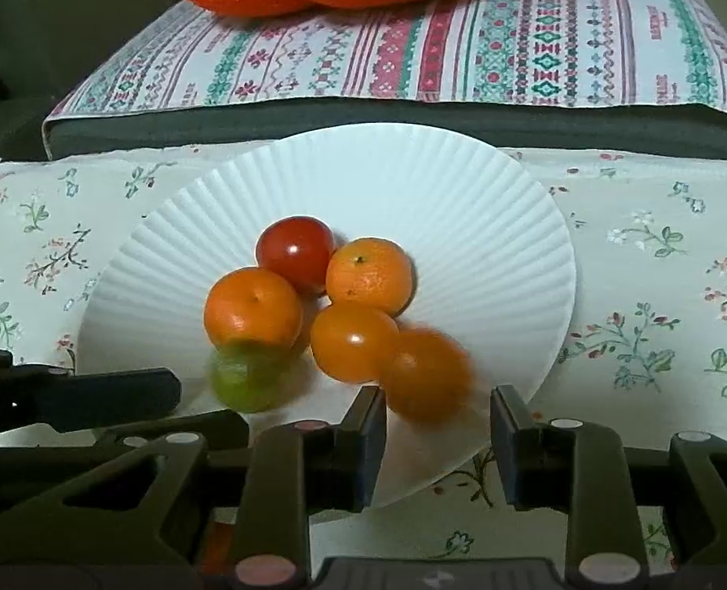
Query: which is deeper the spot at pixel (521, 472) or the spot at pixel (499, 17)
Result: the spot at pixel (499, 17)
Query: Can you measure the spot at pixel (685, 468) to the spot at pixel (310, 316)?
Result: roughly 20.2 centimetres
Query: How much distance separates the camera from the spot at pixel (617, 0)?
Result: roughly 31.8 centimetres
